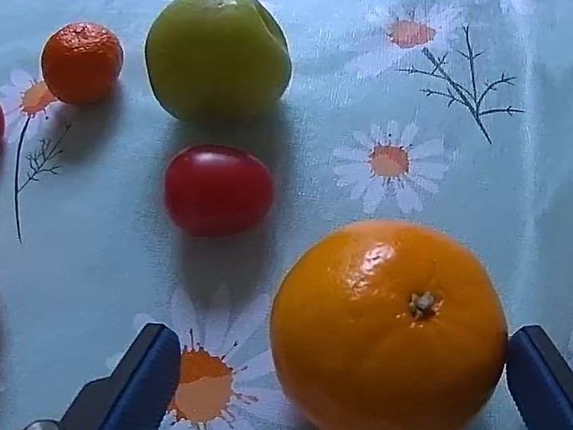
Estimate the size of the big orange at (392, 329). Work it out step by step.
Actual size ≈ 5.5 cm
Opposite edges: (318, 429), (458, 242)
Apparent size = √((458 - 318)² + (429 - 242)²) = 234 px
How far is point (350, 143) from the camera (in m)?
0.18
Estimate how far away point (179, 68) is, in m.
0.15
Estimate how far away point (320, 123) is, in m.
0.19
